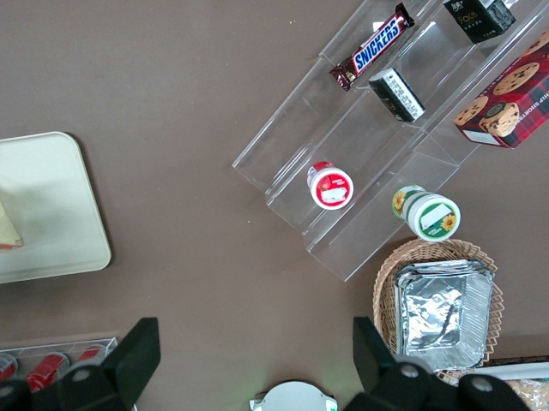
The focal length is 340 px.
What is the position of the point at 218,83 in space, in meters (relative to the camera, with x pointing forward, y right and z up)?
(0.557, -0.100, 0.196)

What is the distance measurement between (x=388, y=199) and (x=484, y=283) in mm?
238

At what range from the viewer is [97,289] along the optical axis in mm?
660

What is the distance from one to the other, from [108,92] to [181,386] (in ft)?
1.982

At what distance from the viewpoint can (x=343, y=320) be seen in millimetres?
697

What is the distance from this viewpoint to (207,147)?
588 millimetres

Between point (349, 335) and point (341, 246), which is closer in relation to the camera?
point (341, 246)

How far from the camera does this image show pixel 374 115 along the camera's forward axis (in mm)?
582

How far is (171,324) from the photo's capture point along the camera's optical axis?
0.684 meters

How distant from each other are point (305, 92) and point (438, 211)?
29.4 cm

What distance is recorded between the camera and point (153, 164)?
0.594 metres

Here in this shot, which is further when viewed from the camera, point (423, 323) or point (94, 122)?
point (423, 323)

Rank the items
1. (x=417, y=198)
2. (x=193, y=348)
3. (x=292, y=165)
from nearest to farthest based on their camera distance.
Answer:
(x=417, y=198) < (x=292, y=165) < (x=193, y=348)

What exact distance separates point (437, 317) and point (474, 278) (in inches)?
3.78

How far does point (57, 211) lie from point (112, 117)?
0.200 meters

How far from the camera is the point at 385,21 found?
51.5 cm

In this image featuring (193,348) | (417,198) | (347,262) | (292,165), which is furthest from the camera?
(193,348)

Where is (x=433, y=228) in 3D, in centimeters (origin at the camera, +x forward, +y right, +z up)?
(39.2, 17.6, -2.9)

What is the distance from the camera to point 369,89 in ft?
1.814

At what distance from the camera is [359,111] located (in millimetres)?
578

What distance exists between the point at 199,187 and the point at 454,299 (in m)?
0.499

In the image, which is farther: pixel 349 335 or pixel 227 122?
pixel 349 335

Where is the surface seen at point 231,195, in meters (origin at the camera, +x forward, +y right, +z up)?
(0.613, -0.087, 0.013)
